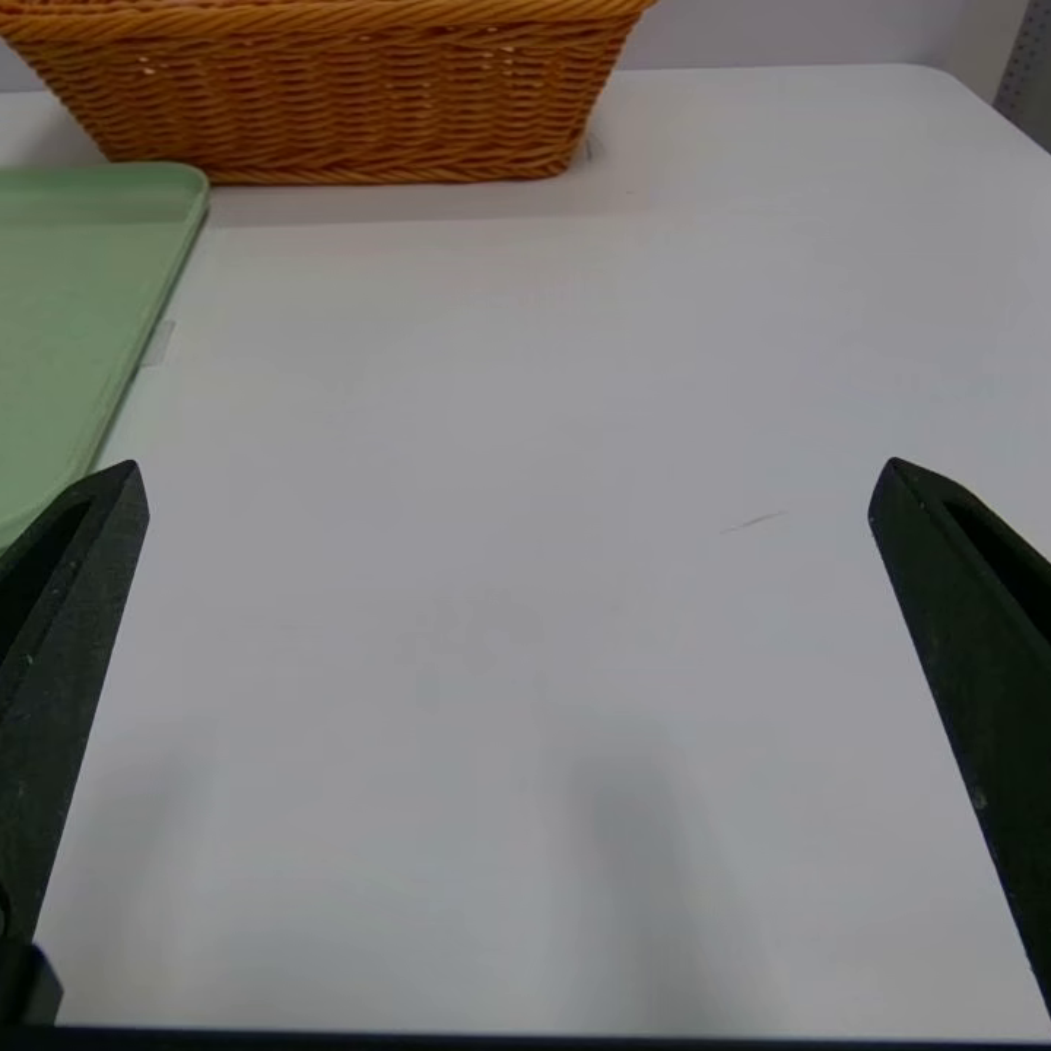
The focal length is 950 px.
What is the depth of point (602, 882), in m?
0.19
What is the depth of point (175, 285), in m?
0.39
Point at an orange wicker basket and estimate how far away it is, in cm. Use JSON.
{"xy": [263, 89], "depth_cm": 41.6}
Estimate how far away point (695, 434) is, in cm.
29.9
